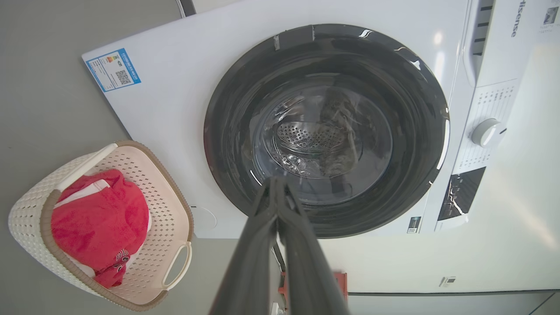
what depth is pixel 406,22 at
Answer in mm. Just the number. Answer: 327
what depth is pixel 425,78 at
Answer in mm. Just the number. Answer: 352
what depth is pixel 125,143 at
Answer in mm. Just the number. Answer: 393
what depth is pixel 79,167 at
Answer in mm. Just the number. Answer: 311
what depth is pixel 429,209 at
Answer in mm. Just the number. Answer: 538
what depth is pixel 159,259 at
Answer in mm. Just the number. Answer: 483
